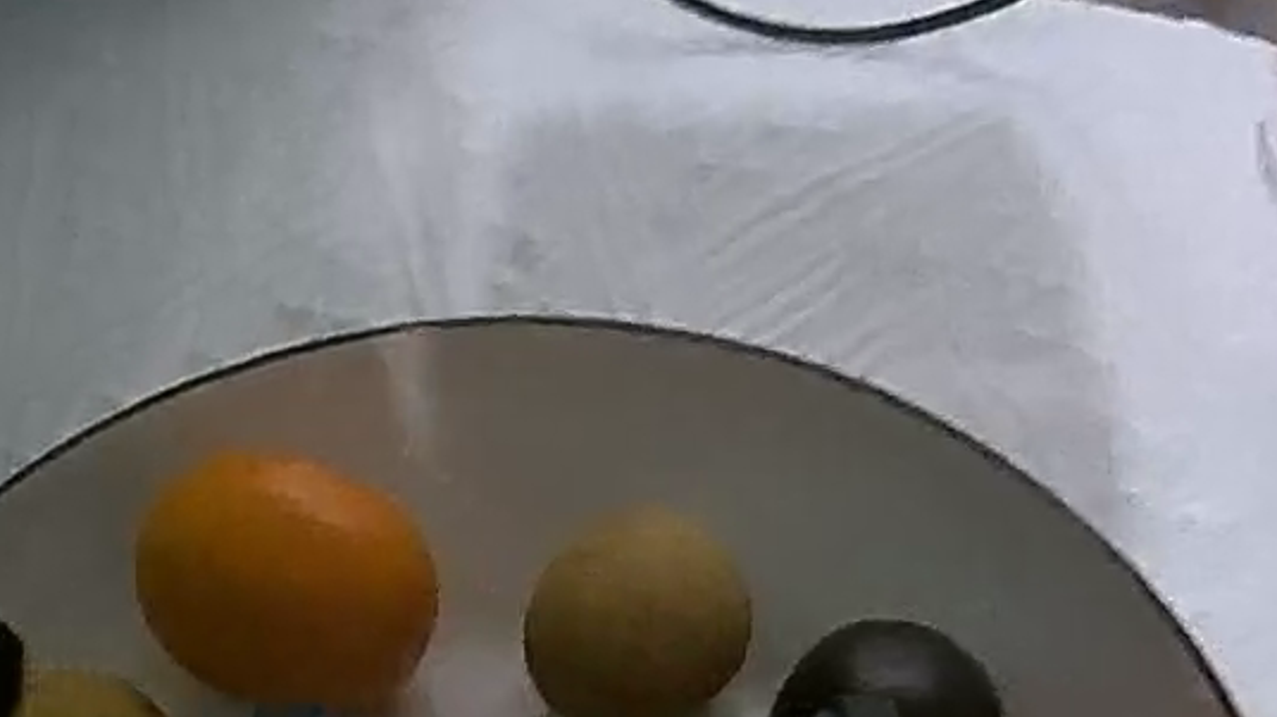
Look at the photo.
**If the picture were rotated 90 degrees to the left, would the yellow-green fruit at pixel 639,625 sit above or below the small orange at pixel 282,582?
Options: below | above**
above

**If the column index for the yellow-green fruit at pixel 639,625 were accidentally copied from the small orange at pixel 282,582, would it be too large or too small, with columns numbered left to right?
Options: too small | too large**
too small

